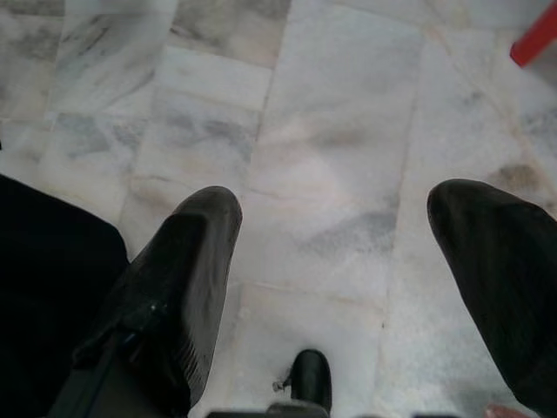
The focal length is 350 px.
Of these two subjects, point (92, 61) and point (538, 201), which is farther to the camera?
point (92, 61)

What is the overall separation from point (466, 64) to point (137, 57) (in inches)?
30.06

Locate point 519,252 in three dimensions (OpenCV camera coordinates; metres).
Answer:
(0.044, 0.009, 0.065)

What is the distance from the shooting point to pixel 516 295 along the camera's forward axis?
0.217ft

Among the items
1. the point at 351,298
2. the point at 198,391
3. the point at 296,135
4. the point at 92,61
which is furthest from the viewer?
the point at 92,61

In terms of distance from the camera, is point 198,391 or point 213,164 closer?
point 198,391

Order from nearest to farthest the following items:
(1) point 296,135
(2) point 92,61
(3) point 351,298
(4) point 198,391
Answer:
1. (4) point 198,391
2. (3) point 351,298
3. (1) point 296,135
4. (2) point 92,61

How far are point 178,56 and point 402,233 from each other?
26.18 inches

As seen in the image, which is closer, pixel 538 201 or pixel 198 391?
pixel 198 391

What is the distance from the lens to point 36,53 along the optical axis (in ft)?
3.079

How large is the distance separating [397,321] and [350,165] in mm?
308

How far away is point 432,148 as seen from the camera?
0.698 m

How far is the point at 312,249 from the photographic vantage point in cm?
67.9

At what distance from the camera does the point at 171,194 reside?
766mm

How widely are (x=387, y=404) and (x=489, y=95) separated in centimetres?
61.7

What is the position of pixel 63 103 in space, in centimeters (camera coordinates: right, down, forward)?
(-54.3, -25.8, 88.2)

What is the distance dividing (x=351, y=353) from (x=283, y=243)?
0.231 meters

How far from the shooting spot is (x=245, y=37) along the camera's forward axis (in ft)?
2.769

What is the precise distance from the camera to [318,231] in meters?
0.687

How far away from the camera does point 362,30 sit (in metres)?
0.797

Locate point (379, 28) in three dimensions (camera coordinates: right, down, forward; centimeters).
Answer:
(22.4, -39.9, 79.2)

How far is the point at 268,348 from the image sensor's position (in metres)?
0.639

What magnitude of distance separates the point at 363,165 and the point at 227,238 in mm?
657
